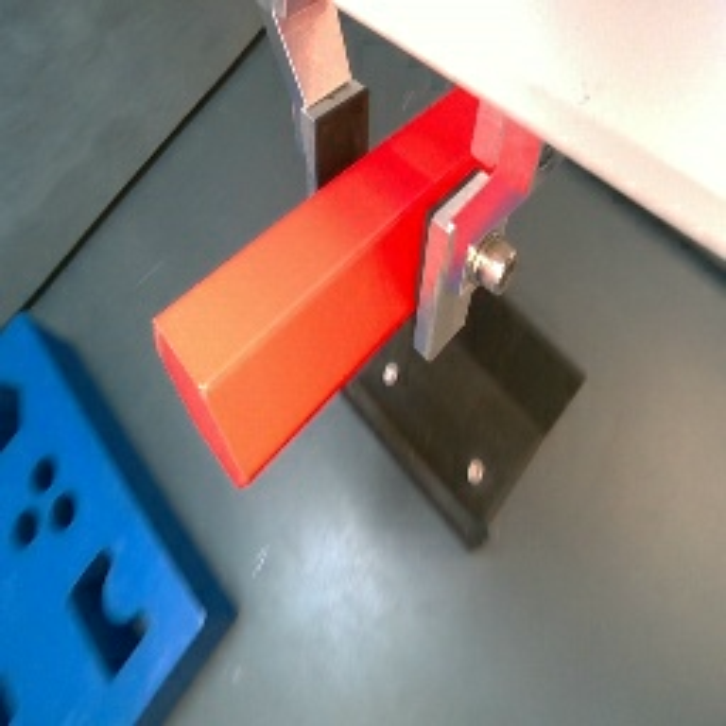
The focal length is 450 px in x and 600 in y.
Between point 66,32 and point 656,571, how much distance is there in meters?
0.518

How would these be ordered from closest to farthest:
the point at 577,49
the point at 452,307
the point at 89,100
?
1. the point at 577,49
2. the point at 452,307
3. the point at 89,100

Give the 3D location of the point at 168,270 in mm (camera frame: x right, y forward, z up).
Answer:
(-158, 376, 61)

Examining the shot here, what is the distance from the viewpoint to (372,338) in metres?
0.131

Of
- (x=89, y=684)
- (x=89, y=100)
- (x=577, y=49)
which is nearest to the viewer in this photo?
(x=577, y=49)

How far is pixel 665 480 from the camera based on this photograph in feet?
0.914

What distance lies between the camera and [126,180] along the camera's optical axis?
39.5cm

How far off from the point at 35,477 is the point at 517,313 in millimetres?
328

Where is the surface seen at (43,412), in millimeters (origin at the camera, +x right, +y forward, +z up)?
(-214, 303, -24)

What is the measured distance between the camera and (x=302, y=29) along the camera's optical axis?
126 millimetres

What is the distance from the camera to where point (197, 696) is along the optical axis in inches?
11.43

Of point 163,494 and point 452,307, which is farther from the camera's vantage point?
point 163,494

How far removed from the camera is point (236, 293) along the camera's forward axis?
112 mm

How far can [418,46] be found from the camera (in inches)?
3.28

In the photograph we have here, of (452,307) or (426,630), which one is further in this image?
(426,630)

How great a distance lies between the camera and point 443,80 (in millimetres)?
383

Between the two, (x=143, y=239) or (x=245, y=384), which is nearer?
(x=245, y=384)

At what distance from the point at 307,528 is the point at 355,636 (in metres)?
0.061

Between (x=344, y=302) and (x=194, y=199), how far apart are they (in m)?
0.319

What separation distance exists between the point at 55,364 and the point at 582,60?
353 mm

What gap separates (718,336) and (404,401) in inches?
8.41

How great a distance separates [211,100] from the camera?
415 millimetres

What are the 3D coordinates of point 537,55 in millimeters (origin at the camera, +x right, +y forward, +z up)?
(28, 68, 36)
